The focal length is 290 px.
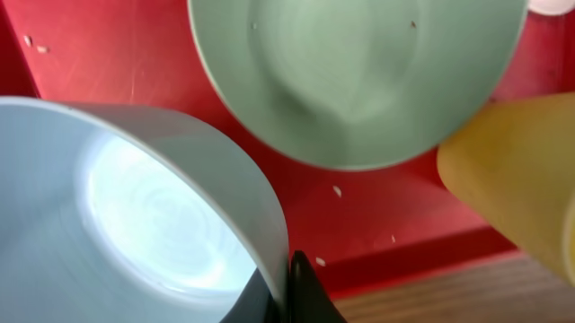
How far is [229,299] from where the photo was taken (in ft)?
0.435

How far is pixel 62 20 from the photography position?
0.445ft

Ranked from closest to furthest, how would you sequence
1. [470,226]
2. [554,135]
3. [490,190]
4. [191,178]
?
[191,178], [554,135], [490,190], [470,226]

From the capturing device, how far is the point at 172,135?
0.077 m

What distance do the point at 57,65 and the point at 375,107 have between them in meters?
0.160

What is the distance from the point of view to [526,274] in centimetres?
19.3

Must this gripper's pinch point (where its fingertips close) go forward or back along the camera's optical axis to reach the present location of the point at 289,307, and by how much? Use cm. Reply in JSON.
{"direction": "back", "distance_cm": 2.4}

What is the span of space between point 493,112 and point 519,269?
0.426ft

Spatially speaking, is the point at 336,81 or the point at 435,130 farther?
the point at 336,81

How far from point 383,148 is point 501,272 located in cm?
14.3

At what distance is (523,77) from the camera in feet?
0.521

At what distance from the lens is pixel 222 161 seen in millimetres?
86

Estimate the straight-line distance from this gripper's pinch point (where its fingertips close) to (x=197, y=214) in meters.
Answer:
0.051

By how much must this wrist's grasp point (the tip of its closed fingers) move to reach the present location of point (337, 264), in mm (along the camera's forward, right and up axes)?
(82, 31, -28)

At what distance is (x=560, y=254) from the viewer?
8.7cm

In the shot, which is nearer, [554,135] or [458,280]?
[554,135]

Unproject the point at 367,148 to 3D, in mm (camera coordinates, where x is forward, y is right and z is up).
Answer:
(130, 35, 6)

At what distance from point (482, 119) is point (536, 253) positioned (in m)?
0.059

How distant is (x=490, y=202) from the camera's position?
0.116 meters

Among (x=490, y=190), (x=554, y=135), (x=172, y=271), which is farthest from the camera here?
(x=172, y=271)

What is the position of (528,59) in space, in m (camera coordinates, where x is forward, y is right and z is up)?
(0.156, 0.131, 0.056)

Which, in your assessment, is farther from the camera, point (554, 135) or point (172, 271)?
point (172, 271)

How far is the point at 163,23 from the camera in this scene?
0.139m

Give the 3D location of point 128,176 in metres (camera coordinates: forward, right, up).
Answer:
(0.125, -0.068, -0.006)

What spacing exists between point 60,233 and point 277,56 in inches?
4.94

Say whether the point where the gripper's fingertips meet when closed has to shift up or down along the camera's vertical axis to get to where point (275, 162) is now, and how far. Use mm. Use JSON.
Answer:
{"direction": "up", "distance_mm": 33}

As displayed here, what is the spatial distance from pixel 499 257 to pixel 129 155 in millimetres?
205
